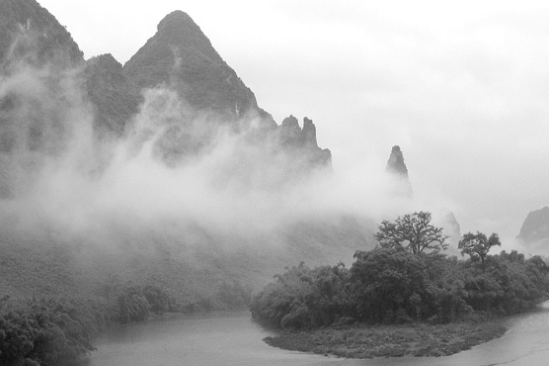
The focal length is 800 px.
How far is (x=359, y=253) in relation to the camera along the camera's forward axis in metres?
63.0

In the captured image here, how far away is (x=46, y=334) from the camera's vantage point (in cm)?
4477

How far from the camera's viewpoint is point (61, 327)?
49.6 meters

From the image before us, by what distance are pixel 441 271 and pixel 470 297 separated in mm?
2970

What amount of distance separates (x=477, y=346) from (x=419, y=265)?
1135 centimetres

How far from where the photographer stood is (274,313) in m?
70.8

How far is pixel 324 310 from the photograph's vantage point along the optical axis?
205 ft

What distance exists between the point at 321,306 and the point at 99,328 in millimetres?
20664

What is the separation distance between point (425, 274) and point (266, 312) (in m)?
18.7

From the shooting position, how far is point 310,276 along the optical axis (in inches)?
2949

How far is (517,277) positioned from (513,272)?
2.56 ft

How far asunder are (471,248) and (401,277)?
53.2ft

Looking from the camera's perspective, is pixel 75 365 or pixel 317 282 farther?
pixel 317 282

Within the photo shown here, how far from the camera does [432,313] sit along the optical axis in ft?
196

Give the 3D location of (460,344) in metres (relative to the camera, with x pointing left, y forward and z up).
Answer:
(-11.28, 49.31, -9.80)

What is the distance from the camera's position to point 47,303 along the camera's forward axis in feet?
166

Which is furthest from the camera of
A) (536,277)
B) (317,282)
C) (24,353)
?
(536,277)

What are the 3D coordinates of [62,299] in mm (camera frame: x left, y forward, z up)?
(15457, 57787, -8481)

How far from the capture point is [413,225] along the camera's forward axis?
76.8 metres

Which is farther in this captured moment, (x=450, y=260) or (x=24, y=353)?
(x=450, y=260)

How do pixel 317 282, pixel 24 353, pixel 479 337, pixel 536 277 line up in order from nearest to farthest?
1. pixel 24 353
2. pixel 479 337
3. pixel 317 282
4. pixel 536 277

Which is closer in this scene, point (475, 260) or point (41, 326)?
point (41, 326)

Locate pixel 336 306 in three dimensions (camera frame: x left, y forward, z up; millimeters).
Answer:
(-4740, 62026, -9473)
